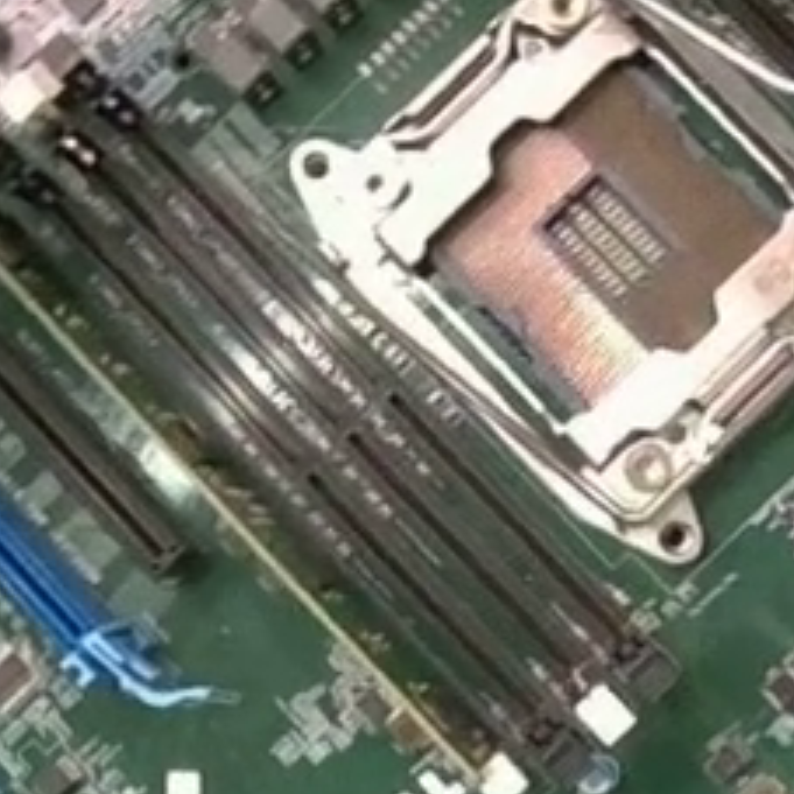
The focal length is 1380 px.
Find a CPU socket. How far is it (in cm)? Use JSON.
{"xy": [596, 225], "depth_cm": 24.8}
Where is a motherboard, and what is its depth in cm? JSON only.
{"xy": [341, 410], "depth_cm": 24.7}
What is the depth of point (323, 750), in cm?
24.9
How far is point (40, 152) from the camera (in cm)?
24.8
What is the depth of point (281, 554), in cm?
24.8
